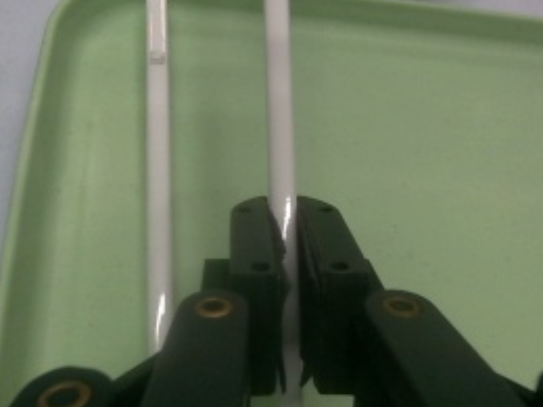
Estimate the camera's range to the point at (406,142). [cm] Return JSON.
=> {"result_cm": 15.7}
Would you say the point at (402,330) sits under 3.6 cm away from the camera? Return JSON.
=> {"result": false}
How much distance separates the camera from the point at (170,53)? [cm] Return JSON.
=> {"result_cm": 14.7}
